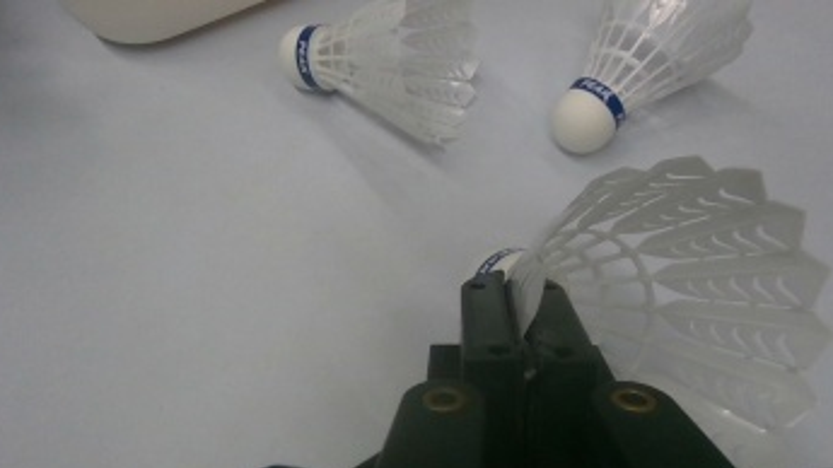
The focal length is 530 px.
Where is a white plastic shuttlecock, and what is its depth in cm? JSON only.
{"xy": [389, 56], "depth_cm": 18.0}
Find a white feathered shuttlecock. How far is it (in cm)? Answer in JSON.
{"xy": [672, 254], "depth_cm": 14.4}
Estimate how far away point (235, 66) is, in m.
0.239
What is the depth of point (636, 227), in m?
0.140
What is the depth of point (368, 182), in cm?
21.0
